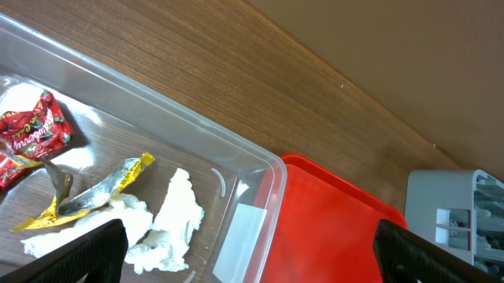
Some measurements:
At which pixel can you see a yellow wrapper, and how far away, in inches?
[103, 185], 9.4 inches
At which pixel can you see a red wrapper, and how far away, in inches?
[32, 129], 9.2 inches
